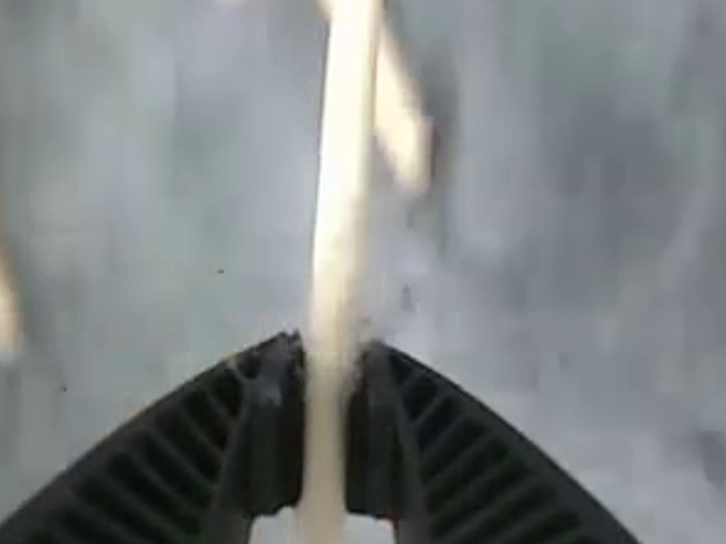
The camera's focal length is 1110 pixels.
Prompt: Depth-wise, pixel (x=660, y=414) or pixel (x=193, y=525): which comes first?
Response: Pixel (x=193, y=525).

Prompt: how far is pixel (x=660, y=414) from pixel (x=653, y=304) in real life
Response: 0.8 in.

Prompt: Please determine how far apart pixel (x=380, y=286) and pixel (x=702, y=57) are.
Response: 2.4 in.

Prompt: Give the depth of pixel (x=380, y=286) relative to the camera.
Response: 6.9 in.

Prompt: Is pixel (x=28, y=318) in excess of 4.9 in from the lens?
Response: Yes.

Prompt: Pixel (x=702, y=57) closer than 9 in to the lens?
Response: Yes.

